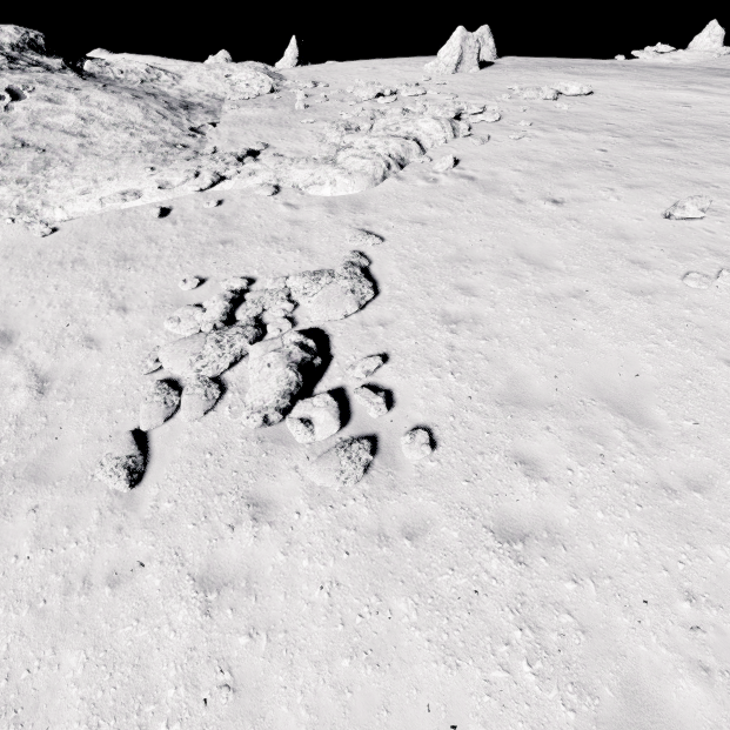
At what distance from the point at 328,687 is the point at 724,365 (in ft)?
26.8

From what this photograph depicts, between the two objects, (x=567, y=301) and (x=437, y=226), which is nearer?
(x=567, y=301)

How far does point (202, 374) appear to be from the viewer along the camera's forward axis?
7.40 metres

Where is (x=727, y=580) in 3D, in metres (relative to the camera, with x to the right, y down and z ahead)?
(4.56, 2.71, 4.66)

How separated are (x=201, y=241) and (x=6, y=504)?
25.1 feet

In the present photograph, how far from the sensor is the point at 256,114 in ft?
65.6

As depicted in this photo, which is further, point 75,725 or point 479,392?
point 479,392

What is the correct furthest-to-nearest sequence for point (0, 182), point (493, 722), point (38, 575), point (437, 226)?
point (0, 182)
point (437, 226)
point (38, 575)
point (493, 722)

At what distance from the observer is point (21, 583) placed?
539 cm

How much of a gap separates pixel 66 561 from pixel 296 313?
580 centimetres

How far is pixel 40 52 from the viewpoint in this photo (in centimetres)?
2046

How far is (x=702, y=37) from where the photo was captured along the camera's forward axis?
41012 millimetres

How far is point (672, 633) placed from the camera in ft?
14.4

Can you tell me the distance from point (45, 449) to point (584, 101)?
23801 mm

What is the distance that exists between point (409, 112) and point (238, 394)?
54.8 feet

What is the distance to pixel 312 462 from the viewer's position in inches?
239

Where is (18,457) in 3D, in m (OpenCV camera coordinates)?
(-6.13, 1.65, 6.70)

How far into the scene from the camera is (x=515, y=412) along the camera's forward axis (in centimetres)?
646

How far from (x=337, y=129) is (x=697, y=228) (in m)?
13.1

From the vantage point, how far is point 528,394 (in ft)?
21.8

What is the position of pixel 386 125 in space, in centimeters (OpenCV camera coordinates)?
(91, -1027, 1620)

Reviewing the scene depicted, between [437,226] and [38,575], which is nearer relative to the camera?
[38,575]

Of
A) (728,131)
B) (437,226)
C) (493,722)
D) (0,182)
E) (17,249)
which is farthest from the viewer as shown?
(728,131)
